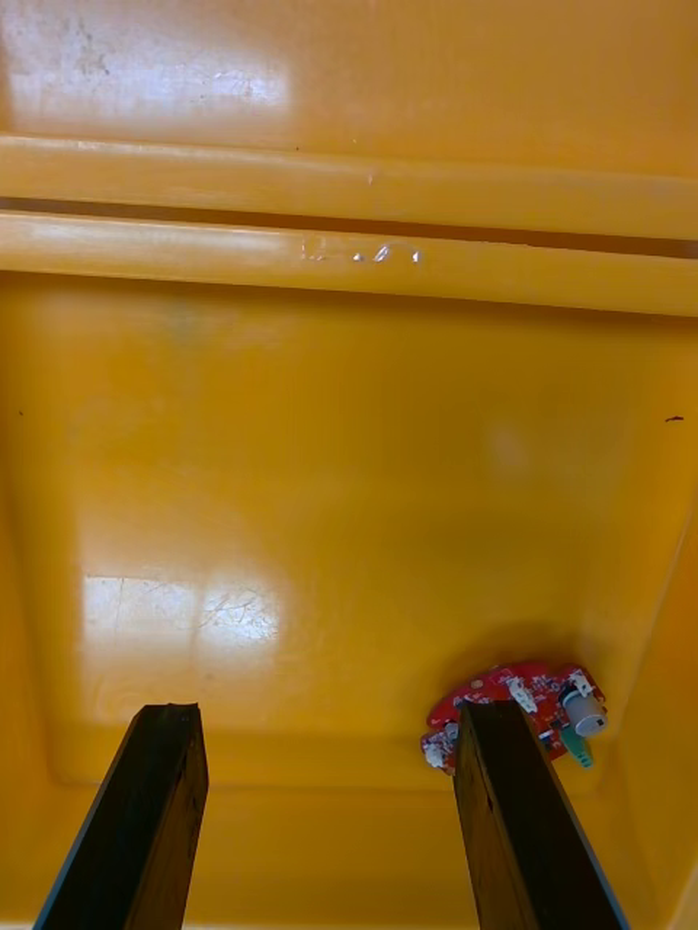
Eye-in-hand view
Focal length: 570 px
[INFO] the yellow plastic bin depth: 22.2 cm
